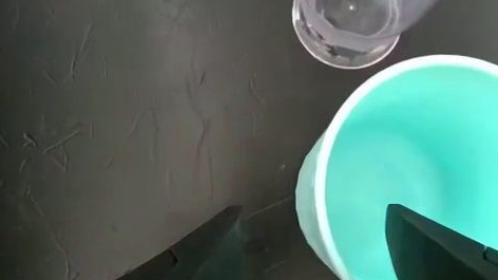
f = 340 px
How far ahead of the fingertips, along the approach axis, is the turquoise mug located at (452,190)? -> Around 5.8 centimetres to go.
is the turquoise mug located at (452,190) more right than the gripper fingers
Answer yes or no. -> Yes.
